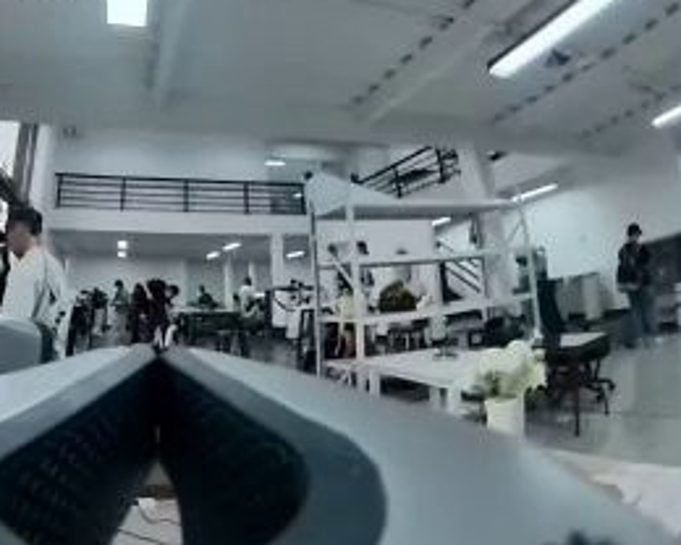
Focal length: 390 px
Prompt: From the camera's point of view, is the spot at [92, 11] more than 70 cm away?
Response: Yes

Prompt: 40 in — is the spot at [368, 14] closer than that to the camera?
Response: No

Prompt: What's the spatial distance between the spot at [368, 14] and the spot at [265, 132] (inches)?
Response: 56

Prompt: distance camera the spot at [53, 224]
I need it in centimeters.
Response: 448

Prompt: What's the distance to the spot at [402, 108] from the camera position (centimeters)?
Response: 408

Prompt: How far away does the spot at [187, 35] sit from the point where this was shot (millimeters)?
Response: 2187

